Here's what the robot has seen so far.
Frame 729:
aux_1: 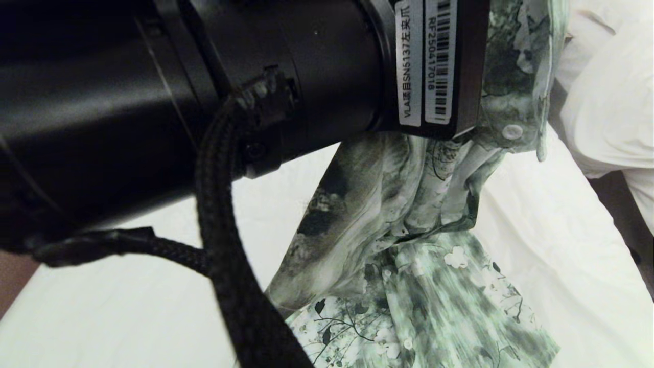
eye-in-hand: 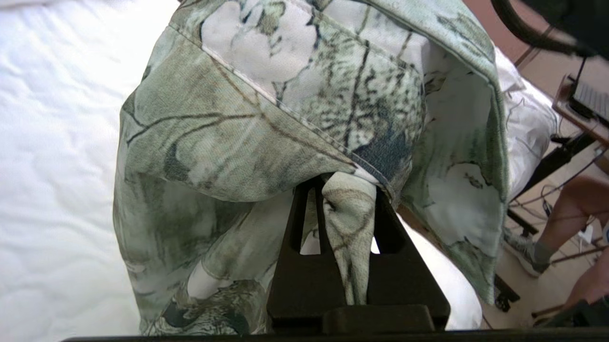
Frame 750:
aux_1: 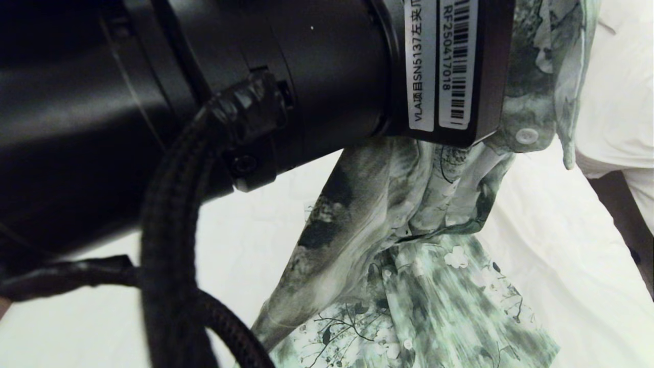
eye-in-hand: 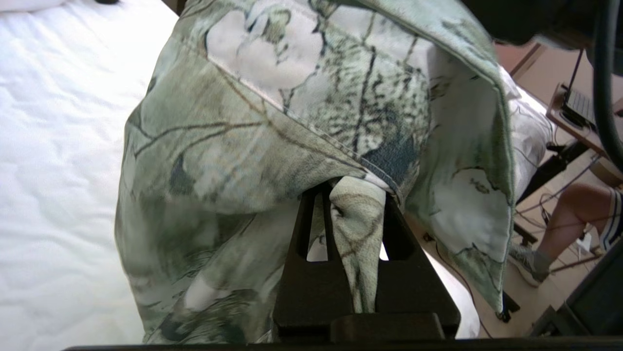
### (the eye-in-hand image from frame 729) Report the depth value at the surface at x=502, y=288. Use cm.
145.0

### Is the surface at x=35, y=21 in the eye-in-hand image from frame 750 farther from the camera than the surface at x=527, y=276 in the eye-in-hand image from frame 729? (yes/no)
no

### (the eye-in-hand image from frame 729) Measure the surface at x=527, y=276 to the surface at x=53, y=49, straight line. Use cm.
207.7

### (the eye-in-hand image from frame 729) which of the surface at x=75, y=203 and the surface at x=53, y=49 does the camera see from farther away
surface at x=53, y=49

